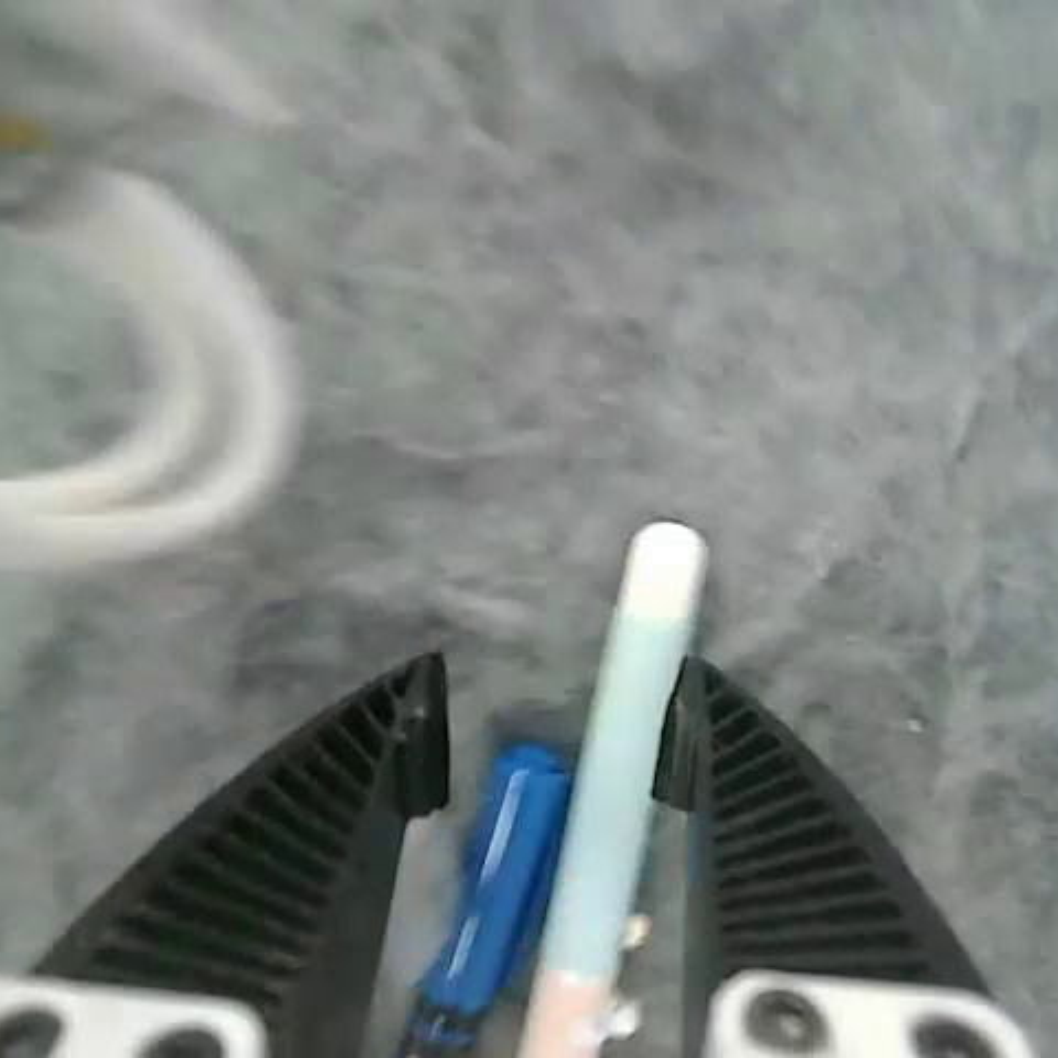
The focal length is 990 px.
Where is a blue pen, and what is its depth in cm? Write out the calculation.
Location: (492, 893)
Opposite edges: (457, 895), (540, 924)
Apparent size = √((540 - 457)² + (924 - 895)²) = 88 px
Actual size ≈ 1.5 cm
Depth = focal length × actual size / apparent size = 990 × 1.5 / 88 = 16.9 cm
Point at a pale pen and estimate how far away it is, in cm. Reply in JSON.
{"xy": [613, 750], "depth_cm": 16.0}
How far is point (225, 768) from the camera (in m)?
0.17
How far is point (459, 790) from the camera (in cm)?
16.7
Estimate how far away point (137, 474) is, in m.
0.17
